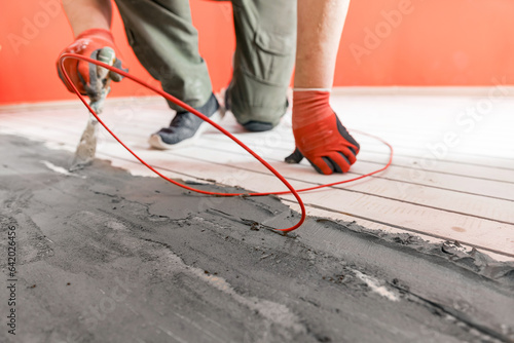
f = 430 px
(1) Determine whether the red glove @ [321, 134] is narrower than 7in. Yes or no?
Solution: yes
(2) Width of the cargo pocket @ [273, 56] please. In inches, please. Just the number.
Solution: 5.4
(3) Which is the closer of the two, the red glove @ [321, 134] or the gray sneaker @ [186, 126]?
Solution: red glove
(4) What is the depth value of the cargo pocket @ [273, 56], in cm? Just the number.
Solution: 116.7
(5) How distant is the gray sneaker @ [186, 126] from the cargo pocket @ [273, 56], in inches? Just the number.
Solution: 12.0
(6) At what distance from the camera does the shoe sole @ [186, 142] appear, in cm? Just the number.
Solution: 107.8
